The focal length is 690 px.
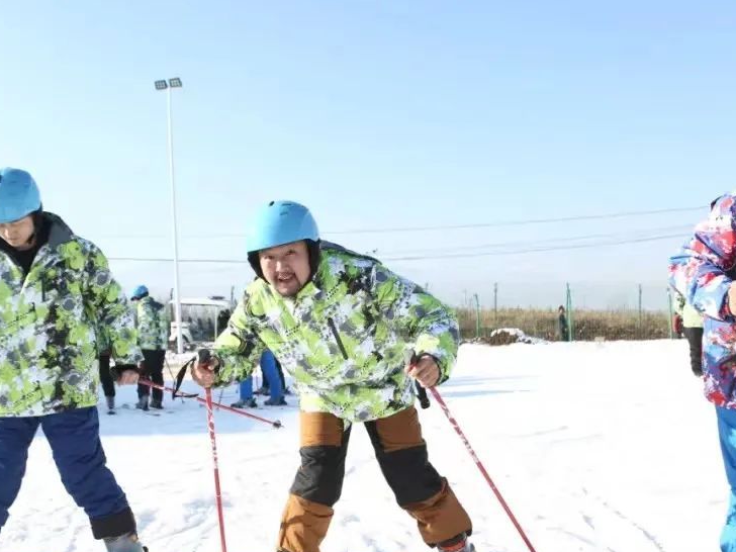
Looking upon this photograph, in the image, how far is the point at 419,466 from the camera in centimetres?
298

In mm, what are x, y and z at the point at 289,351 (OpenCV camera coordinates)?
(-345, 332, 3027)

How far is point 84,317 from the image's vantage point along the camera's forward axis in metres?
3.50

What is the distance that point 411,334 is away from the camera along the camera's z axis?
9.92 feet

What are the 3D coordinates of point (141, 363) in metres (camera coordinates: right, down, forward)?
(-1.18, 0.46, 3.57)

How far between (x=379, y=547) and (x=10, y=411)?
6.82ft

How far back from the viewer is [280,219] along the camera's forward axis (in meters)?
2.81

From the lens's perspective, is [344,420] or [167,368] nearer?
[344,420]

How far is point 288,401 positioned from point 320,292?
30.7ft

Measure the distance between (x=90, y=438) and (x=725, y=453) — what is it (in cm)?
285

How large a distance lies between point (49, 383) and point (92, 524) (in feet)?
2.43

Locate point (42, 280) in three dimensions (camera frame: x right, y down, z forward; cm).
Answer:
(-158, 2, 334)

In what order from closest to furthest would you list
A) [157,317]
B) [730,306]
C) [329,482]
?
[730,306], [329,482], [157,317]

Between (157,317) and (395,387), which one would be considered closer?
(395,387)

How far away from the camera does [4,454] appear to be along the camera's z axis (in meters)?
3.25

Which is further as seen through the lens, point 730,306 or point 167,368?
point 167,368

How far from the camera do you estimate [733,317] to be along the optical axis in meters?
2.52

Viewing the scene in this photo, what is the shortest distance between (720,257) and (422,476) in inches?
58.4

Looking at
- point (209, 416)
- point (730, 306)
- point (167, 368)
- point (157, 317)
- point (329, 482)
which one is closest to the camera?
point (730, 306)

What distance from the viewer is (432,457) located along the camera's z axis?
6.30 m

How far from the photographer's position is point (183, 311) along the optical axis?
27.8 metres

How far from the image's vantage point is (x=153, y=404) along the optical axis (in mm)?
11557

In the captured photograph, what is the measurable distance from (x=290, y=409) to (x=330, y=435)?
8107 mm
